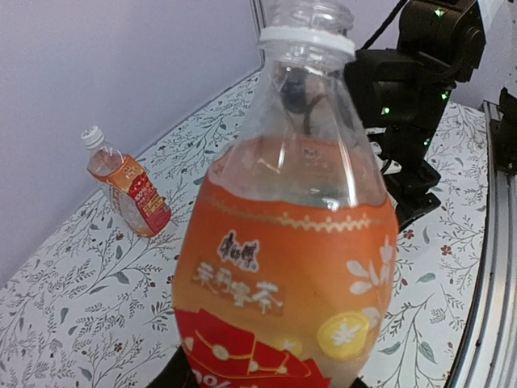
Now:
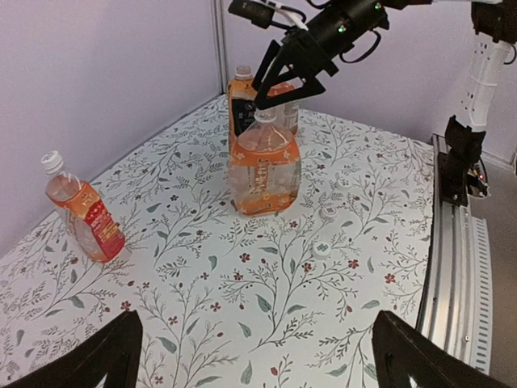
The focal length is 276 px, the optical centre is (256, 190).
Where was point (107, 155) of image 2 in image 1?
[150, 132]
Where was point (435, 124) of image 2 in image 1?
[484, 90]
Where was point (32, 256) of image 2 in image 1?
[77, 235]
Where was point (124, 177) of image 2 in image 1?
[169, 152]
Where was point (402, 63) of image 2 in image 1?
hidden
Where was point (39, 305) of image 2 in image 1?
[84, 282]
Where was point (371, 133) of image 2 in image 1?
hidden
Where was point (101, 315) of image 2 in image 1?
[146, 290]
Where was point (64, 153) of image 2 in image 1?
[104, 129]
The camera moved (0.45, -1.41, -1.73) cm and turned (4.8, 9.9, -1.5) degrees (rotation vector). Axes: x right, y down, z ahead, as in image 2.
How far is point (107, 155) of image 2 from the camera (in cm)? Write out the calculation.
Match in image 1: (150, 132)
Lens distortion: too large to triangulate
Estimated depth ≈ 63.0 cm
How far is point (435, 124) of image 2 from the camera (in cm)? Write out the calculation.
Match in image 1: (484, 90)
Lens distortion: too large to triangulate
Estimated depth ≈ 68.5 cm
